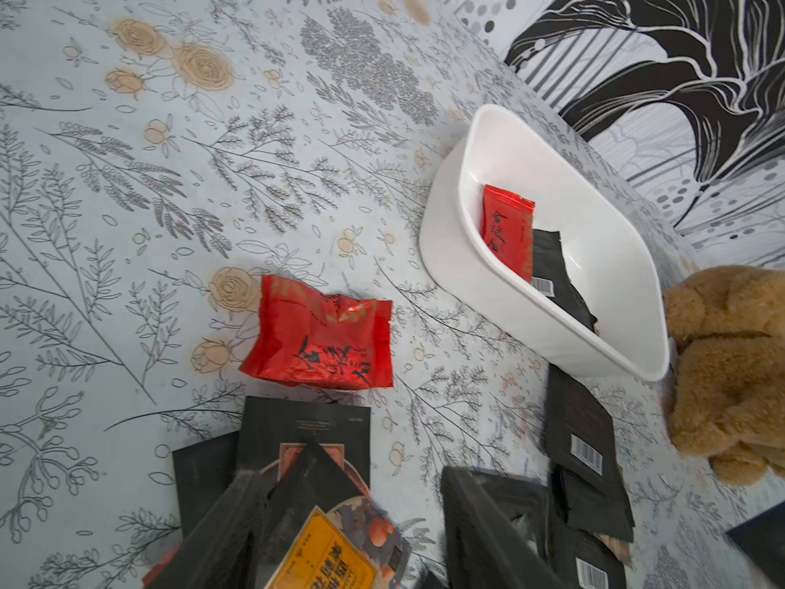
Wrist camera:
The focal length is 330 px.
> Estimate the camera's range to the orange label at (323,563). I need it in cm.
16.0 cm.
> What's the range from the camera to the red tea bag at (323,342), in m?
0.188 m.
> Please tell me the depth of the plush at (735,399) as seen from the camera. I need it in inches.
13.7 in.
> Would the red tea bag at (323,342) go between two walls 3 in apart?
Yes.
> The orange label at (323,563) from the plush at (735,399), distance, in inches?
18.3 in.
